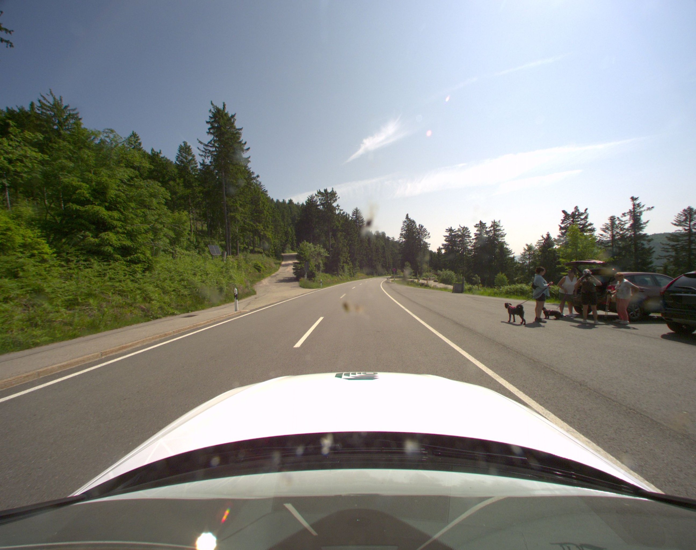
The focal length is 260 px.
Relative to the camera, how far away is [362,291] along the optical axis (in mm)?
24797

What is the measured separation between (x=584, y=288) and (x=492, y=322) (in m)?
3.02

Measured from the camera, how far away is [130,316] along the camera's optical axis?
958 cm

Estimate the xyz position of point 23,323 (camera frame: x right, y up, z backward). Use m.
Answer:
(-8.34, -1.25, -6.59)

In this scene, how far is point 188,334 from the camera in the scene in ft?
23.9

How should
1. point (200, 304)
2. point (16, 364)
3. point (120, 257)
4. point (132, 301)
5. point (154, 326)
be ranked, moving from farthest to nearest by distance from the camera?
point (200, 304)
point (120, 257)
point (132, 301)
point (154, 326)
point (16, 364)

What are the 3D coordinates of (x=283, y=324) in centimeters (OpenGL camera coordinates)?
(-220, -160, -831)

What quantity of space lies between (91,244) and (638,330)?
19.0 meters

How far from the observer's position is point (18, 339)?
6.20 meters

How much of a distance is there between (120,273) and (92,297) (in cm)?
172

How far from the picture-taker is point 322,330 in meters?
7.26

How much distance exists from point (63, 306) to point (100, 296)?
5.61 ft

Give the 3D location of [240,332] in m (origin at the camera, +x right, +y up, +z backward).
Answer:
(-3.17, -1.64, -7.33)

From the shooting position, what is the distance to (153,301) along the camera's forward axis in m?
11.0

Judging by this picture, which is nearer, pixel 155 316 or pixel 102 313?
pixel 102 313

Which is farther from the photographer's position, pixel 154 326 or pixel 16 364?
pixel 154 326

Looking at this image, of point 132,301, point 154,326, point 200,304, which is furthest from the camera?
point 200,304

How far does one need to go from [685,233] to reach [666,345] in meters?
81.5

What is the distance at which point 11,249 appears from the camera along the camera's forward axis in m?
8.01

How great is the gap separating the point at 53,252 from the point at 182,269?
6.21 m

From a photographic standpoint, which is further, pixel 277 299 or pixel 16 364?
pixel 277 299

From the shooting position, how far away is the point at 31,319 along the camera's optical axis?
6.96 metres

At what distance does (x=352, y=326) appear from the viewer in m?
7.72
